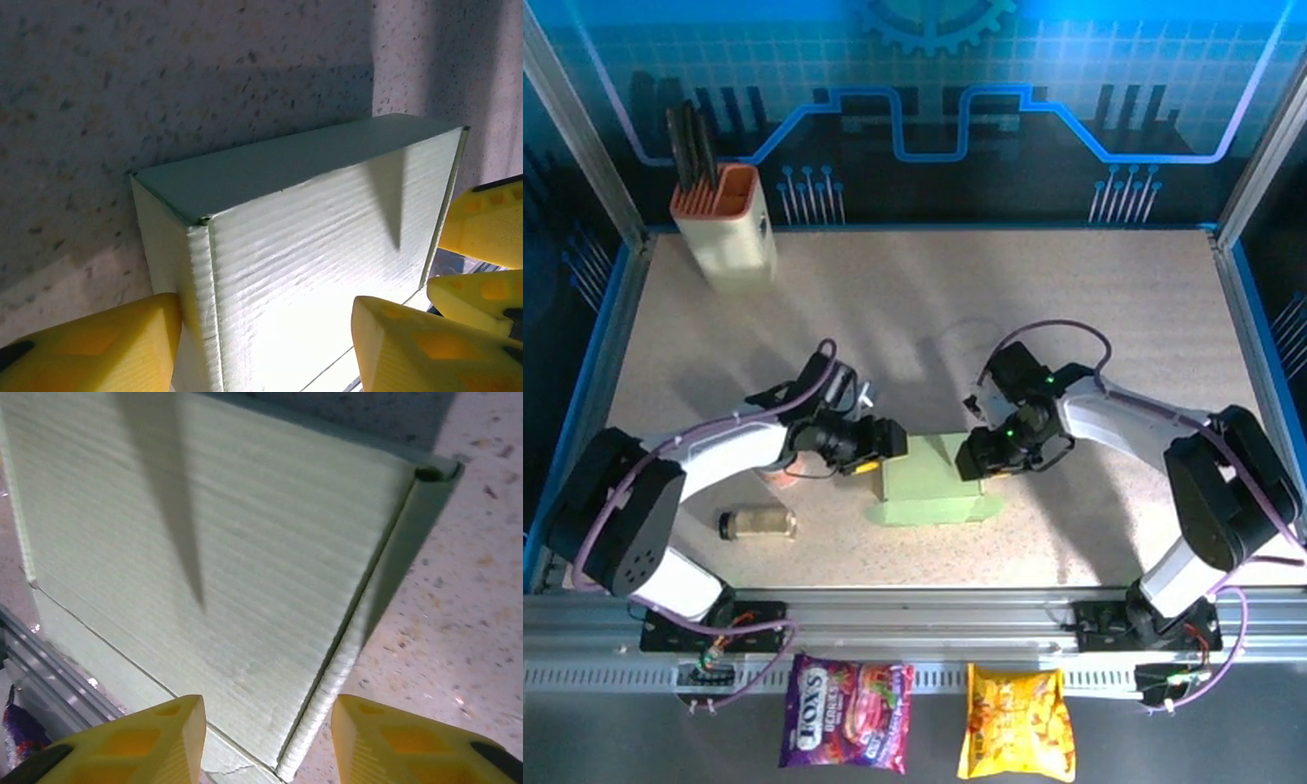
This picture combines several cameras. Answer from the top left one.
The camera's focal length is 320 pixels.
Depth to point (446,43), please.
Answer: Around 21.6 centimetres.
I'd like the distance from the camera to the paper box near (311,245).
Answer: Around 10.1 centimetres.
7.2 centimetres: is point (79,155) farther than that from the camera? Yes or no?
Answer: Yes.
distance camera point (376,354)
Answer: Around 7.4 centimetres.
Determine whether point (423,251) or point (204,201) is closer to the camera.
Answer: Point (204,201).
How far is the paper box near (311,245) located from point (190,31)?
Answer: Around 8.0 centimetres.
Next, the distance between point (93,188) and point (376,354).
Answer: Around 9.2 centimetres.
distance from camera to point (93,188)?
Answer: Around 9.9 centimetres.
